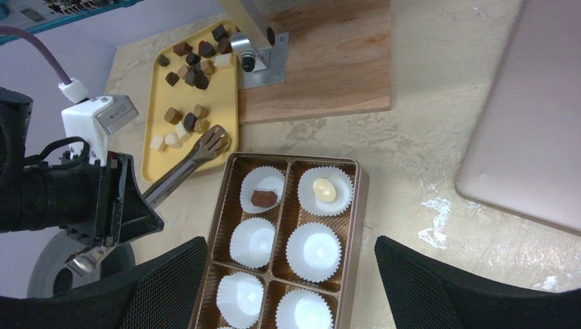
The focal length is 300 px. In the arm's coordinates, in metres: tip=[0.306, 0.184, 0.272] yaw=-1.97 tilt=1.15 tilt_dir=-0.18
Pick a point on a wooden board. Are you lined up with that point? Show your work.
Wooden board: pixel (329, 62)
Spot straight below the gripper: (385, 264)
Offset right in the picture ≈ -0.046 m
Offset up in the picture ≈ 0.305 m
Picture right, in the arm's axes = (cos(yaw), sin(yaw)) = (cos(-1.97), sin(-1.97)) = (-0.389, -0.921)
Picture up, in the arm's axes = (-sin(yaw), cos(yaw)) = (0.921, -0.389)
Move = offset right × picture right + offset up × picture up = -0.046 × (-0.389, -0.921) + 0.305 × (0.921, -0.389) = (0.299, -0.076) m
Goal = tip + move = (0.306, 0.184) + (0.299, -0.076) = (0.605, 0.108) m
Length of the move = √(0.299² + (-0.076)²) = 0.309 m
Lined up (within 0.02 m)? 0.309 ≥ 0.02, so no
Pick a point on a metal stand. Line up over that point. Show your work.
Metal stand: pixel (253, 41)
Spot straight below the gripper: (385, 264)
Offset right in the picture ≈ -0.142 m
Offset up in the picture ≈ 0.326 m
Picture right, in the arm's axes = (cos(yaw), sin(yaw)) = (cos(-1.97), sin(-1.97)) = (-0.389, -0.921)
Picture up, in the arm's axes = (-sin(yaw), cos(yaw)) = (0.921, -0.389)
Move = offset right × picture right + offset up × picture up = -0.142 × (-0.389, -0.921) + 0.326 × (0.921, -0.389) = (0.355, 0.004) m
Goal = tip + move = (0.306, 0.184) + (0.355, 0.004) = (0.661, 0.188) m
Length of the move = √(0.355² + 0.004²) = 0.355 m
Lined up before the move (within 0.02 m)? 0.355 ≥ 0.02, so no
